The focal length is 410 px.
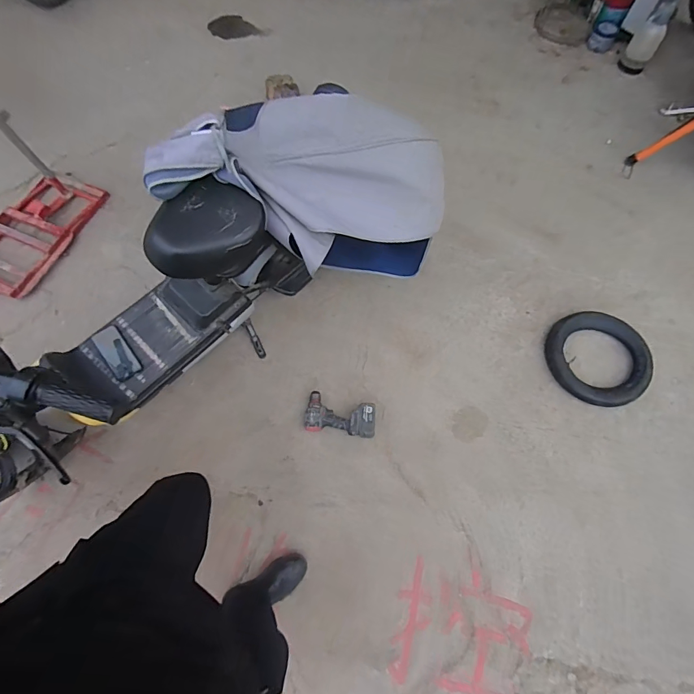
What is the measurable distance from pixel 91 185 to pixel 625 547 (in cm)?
249.2

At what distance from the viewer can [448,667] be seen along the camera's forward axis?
116.6 cm

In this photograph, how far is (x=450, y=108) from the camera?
6.506 ft

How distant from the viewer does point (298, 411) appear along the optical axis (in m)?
1.425

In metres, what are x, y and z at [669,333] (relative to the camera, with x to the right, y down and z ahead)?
(1.192, -0.049, 1.510)

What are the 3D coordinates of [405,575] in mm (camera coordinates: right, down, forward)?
(180, 702, 1256)

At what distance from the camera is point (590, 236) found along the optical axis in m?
1.672

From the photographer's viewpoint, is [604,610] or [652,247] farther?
[652,247]

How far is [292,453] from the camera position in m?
1.374

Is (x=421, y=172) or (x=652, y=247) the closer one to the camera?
(x=421, y=172)

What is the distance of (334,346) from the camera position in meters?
1.528

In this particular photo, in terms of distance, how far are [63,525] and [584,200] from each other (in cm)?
228.0

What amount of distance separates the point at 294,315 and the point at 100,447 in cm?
78.6

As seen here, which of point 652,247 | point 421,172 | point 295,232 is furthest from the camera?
point 652,247

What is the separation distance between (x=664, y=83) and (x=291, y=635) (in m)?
2.746

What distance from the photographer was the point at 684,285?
4.962ft

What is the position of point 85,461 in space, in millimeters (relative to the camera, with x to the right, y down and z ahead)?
(-846, 370, 1324)

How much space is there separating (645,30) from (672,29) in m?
0.153

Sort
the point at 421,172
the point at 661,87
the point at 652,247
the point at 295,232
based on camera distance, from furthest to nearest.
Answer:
the point at 661,87 > the point at 652,247 > the point at 421,172 > the point at 295,232

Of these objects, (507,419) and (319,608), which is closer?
(319,608)

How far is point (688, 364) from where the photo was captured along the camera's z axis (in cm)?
145.8

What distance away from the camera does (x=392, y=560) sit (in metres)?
1.275

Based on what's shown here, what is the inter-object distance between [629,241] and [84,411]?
6.136 ft
